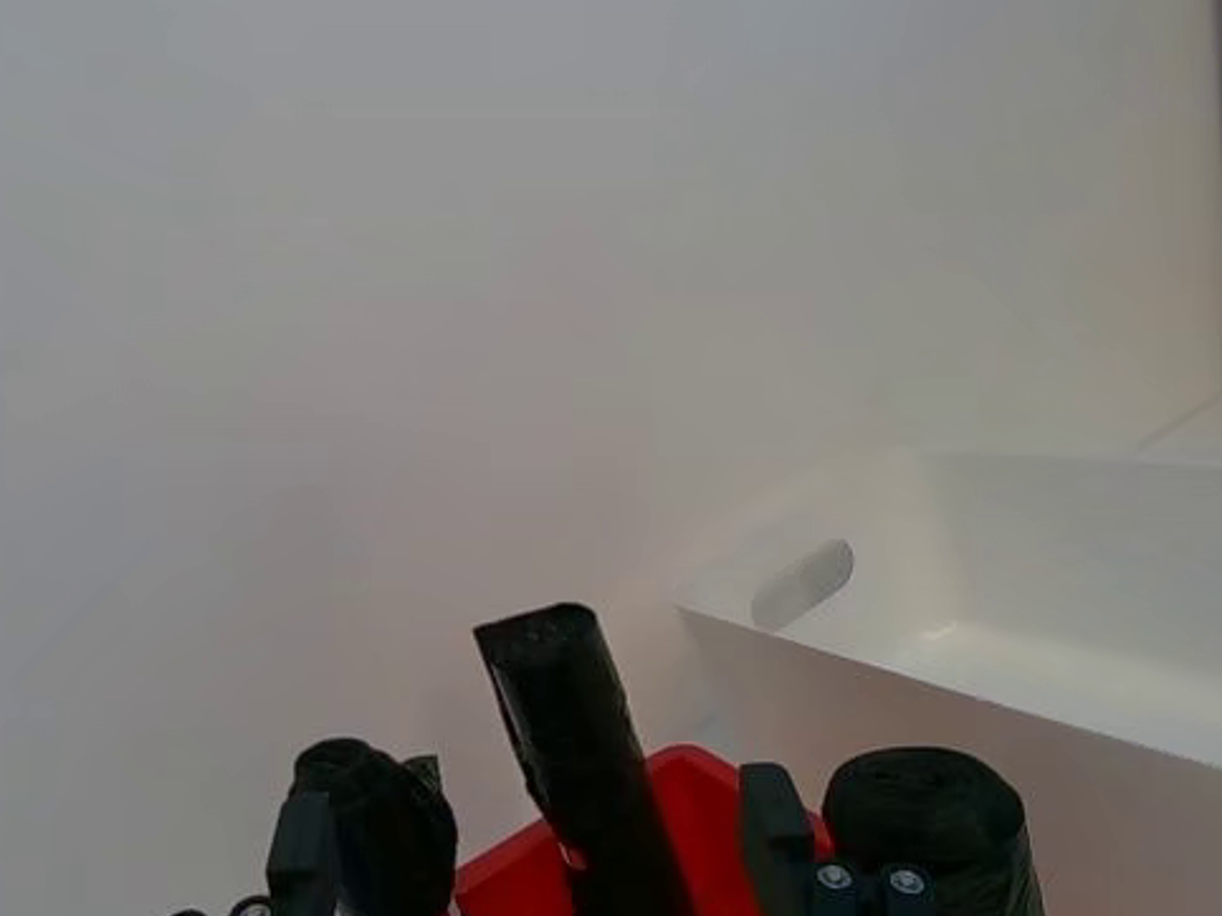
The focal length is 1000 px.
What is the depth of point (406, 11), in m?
0.45
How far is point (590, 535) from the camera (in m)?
0.54
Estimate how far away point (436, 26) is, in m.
0.46
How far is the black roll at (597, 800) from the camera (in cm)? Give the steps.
Real span ≈ 4.1 cm
Edges: (548, 817), (648, 783)
Span in the image = √((648 − 548)² + (817 − 783)²) = 106 px
Distance from the camera = focal length × real span ÷ span in the image = 1000 × 4.1 ÷ 106 = 38.7 cm
